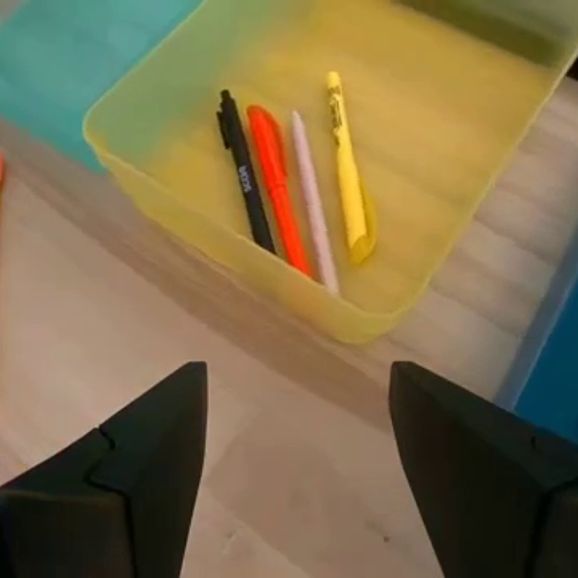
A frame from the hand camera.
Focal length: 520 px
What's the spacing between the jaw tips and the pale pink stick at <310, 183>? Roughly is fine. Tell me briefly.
roughly 22 centimeters
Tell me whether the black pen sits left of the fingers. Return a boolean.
True
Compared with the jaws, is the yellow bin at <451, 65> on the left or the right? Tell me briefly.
That's right.
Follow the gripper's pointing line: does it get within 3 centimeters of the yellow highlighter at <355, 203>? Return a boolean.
False
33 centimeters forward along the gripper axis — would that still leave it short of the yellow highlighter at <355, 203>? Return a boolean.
False
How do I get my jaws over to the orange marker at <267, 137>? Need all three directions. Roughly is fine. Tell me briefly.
You'd move 1 centimeter left, 3 centimeters up and 24 centimeters forward.
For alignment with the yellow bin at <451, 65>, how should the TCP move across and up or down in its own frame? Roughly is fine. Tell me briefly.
Move 12 centimeters right and 8 centimeters up.
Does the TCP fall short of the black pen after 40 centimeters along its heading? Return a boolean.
False
